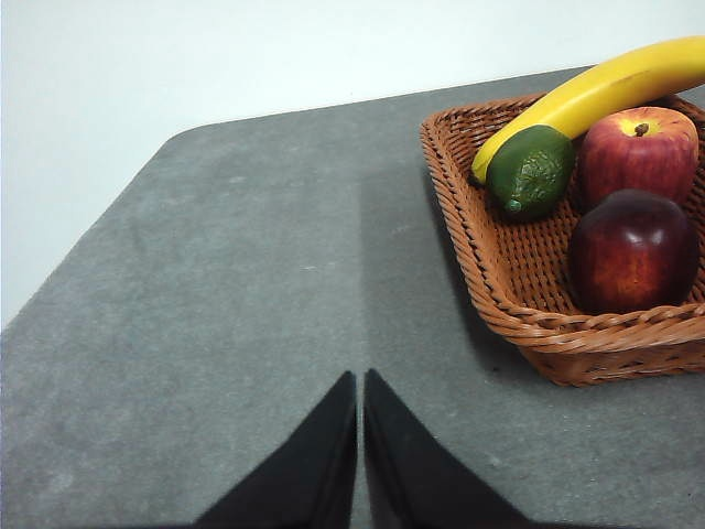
Question: Is it the red apple at (638, 152) or the dark maroon plum at (633, 249) that's farther from the camera?
Answer: the red apple

Question: Distance of the green fruit at (532, 170) from the lens?
Answer: 334 mm

Question: Estimate how far from the lens the banana at (595, 94) is.
Answer: 380 mm

Question: Report the point-to-point distance between point (35, 207) and the green fruit at (532, 170).
Answer: 752 mm

Question: How much more distant than point (421, 292) is point (72, 21)?
Answer: 305 mm

